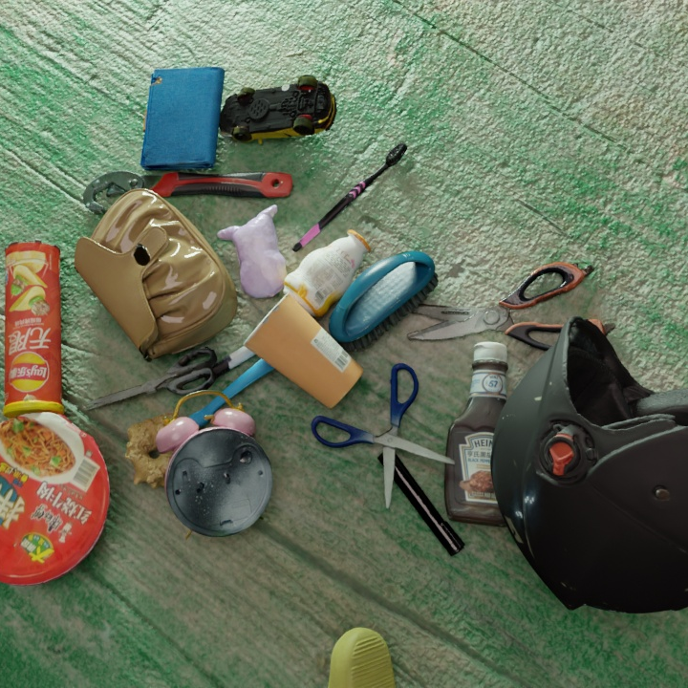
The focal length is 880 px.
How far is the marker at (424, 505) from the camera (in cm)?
94.8
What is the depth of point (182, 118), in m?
1.103
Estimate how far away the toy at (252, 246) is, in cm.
105.4
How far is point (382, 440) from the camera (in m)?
0.959
